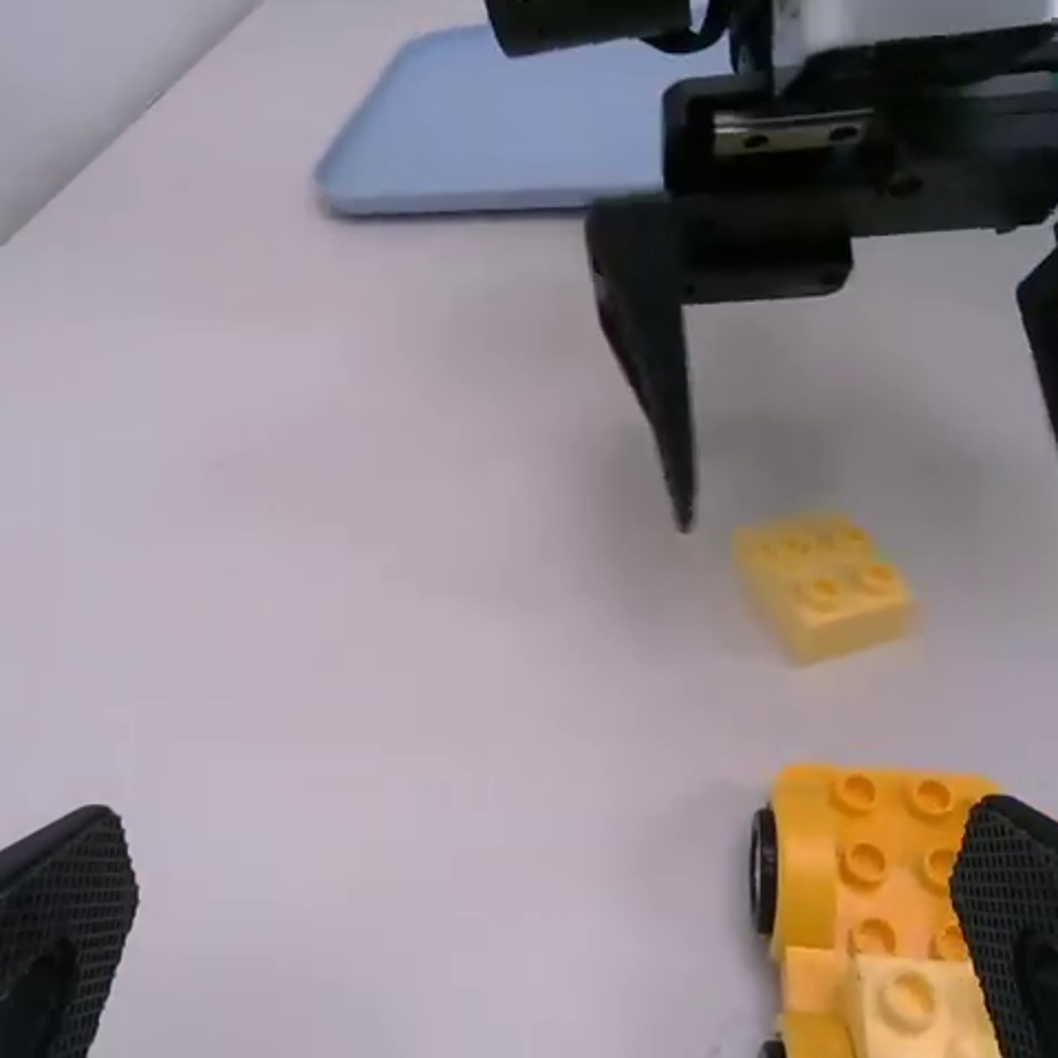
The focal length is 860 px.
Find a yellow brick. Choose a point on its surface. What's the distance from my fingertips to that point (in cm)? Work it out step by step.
Where the fingertips would meet: at (545, 849), depth ~ 9.5 cm
Yellow brick: at (834, 600), depth ~ 23.4 cm
Ahead = object depth - fingertip depth = 23.4 - 9.5 = 13.9 cm
Right of the fingertips ~ 7.9 cm
Down from the fingertips ~ -1.7 cm
Total distance = sqrt(ahead**2 + right**2 + down**2) = sqrt(13.9**2 + 7.9**2 + (-1.7)**2) = 16.1 cm
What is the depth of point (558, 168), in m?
0.461
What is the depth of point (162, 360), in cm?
37.9
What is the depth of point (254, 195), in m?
0.484
